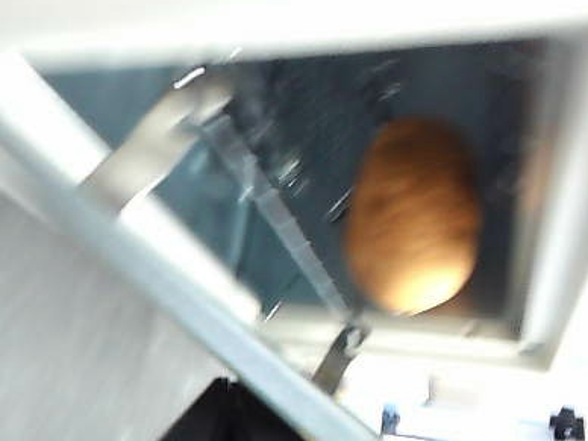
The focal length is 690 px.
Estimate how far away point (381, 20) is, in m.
0.119
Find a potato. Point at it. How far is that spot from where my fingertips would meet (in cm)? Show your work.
Where the fingertips would meet: pixel (234, 425), depth ≈ 12.3 cm
Potato: pixel (415, 214), depth ≈ 29.1 cm
Forward = object depth − fingertip depth = 29.1 − 12.3 = 16.8 cm
Right of the fingertips ≈ 7.8 cm
Down from the fingertips ≈ -4.9 cm
Straight-line distance = √(forward² + right² + down²) = √(16.8² + 7.8² + (-4.9)²) = 19.2 cm
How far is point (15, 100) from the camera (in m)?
0.194
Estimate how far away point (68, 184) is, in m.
0.133
